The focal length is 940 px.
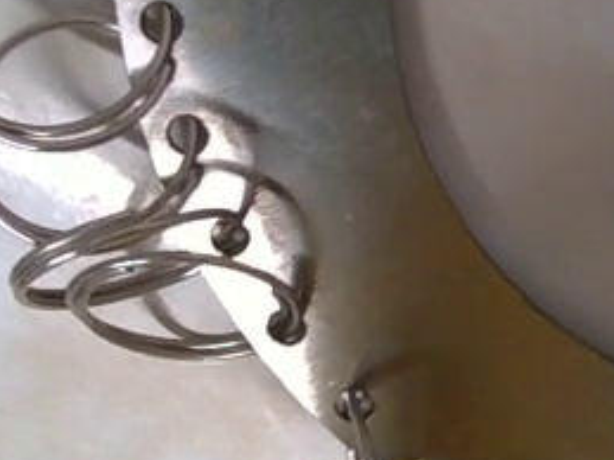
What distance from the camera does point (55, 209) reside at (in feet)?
0.347

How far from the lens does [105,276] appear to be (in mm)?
108

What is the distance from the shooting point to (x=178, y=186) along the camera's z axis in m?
0.100

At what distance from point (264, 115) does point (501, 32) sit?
2.5 centimetres

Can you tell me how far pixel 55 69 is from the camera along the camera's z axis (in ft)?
0.326

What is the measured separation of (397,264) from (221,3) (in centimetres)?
3.2

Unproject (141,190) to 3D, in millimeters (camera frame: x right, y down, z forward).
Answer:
(-18, -4, 102)

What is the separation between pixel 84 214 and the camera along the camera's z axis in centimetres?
10.5

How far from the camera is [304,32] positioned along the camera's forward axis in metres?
0.091

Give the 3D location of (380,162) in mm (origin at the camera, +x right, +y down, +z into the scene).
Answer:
(8, -7, 94)

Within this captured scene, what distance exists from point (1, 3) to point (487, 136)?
0.052 meters

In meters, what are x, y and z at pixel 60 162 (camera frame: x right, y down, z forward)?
(-0.027, -0.008, 0.104)

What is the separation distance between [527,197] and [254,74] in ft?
0.099

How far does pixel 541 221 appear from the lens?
0.093m

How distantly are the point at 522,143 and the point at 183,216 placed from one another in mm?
37

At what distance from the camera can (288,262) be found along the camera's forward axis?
10.0 centimetres

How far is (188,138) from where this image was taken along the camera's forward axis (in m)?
0.098

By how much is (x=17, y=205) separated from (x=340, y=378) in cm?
4.1
